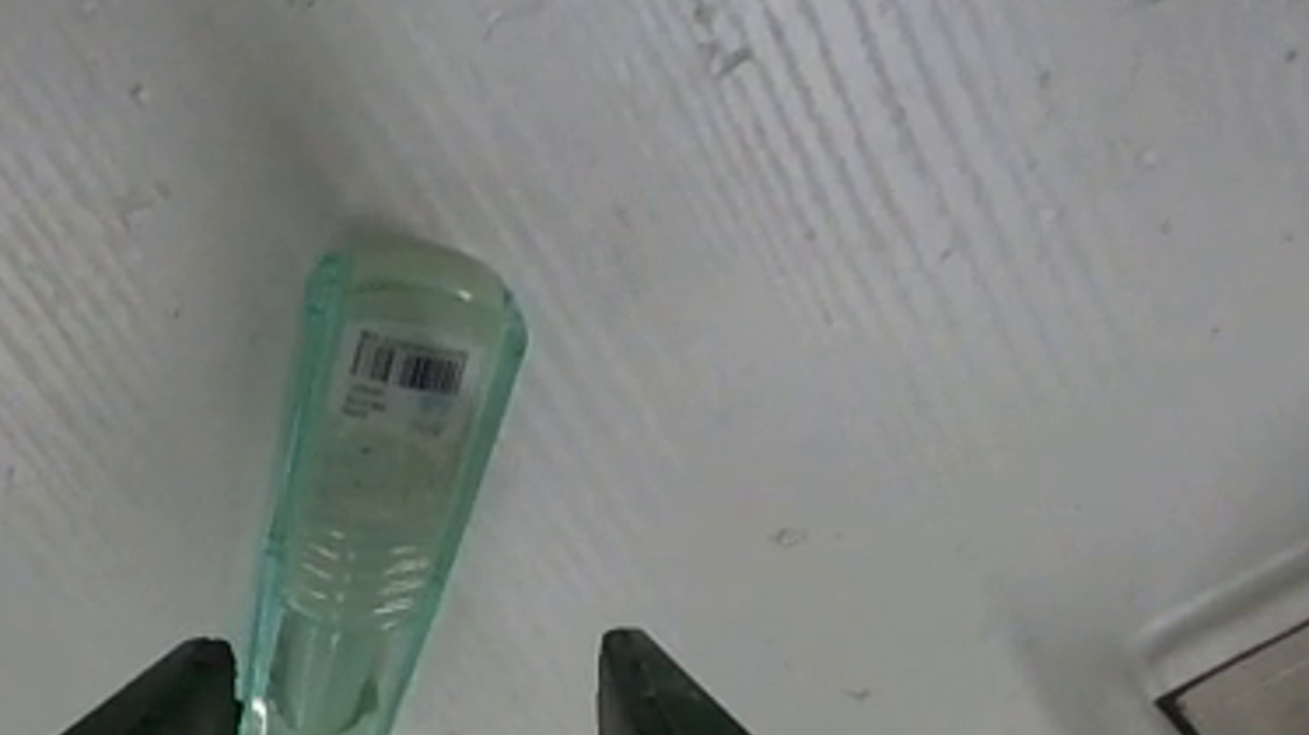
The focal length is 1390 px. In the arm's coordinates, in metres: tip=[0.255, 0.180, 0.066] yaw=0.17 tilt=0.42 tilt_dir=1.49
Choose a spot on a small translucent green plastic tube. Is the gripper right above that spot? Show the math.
Small translucent green plastic tube: at (414, 341)
Spot straight below the gripper: (399, 532)
Offset right in the image ≈ 0.002 m
Offset up in the image ≈ 0.026 m
Image right, in the arm's axes = (cos(yaw), sin(yaw)) = (cos(0.17), sin(0.17)) = (0.986, 0.169)
Image up, in the arm's axes = (-sin(yaw), cos(yaw)) = (-0.169, 0.986)
Move = offset right × image right + offset up × image up = 0.002 × (0.986, 0.169) + 0.026 × (-0.169, 0.986) = (-0.002, 0.026) m
Goal = tip + move = (0.255, 0.180) + (-0.002, 0.026) = (0.253, 0.206) m
Length of the move = √((-0.002)² + 0.026²) = 0.026 m
Lined up (within 0.02 m)? 0.026 ≥ 0.02, so no
